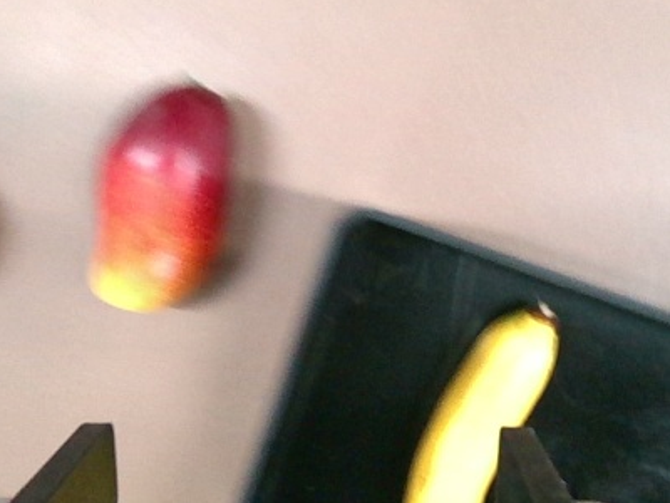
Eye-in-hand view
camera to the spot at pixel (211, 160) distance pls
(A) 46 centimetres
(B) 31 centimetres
(B) 31 centimetres
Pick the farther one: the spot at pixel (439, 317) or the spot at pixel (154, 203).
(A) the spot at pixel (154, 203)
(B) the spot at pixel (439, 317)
(B) the spot at pixel (439, 317)
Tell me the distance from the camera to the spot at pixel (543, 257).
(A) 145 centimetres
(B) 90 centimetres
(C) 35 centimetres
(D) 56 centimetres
(C) 35 centimetres
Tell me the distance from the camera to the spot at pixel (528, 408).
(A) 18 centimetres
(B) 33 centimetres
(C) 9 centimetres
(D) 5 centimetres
(B) 33 centimetres
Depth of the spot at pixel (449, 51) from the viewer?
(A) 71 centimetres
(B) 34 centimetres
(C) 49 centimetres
(B) 34 centimetres
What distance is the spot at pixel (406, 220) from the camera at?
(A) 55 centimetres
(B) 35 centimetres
(B) 35 centimetres
